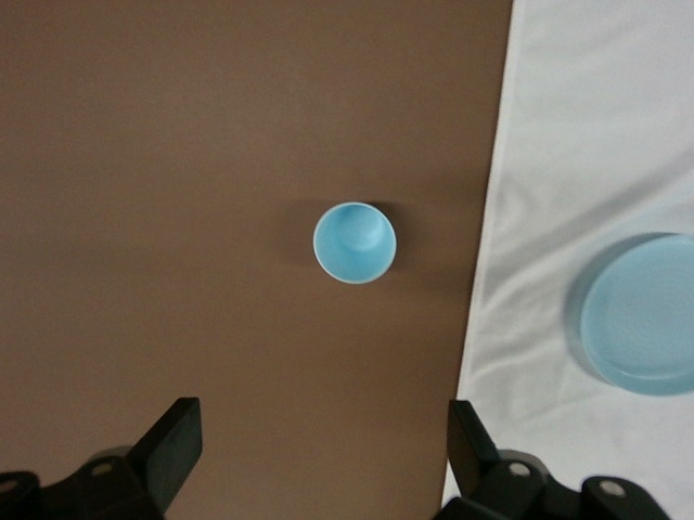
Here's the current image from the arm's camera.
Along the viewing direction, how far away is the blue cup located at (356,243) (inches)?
17.8 inches.

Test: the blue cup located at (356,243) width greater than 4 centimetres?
Yes.

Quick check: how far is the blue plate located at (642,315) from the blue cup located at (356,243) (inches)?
12.8 inches.

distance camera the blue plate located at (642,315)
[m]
0.458 metres.

